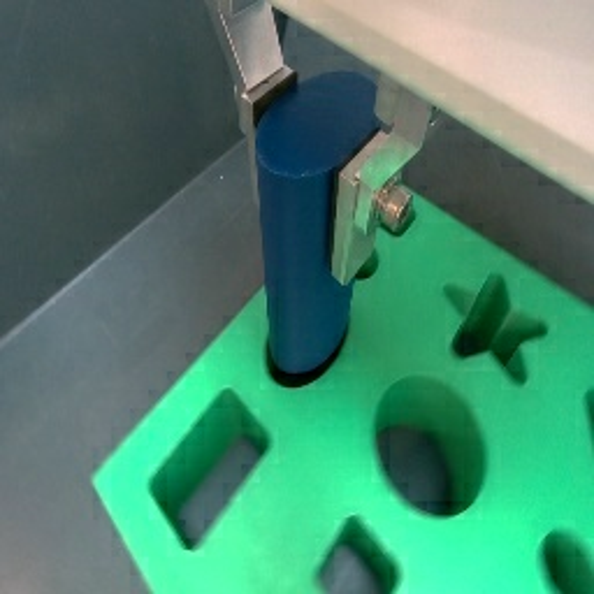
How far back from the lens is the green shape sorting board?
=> about 20cm
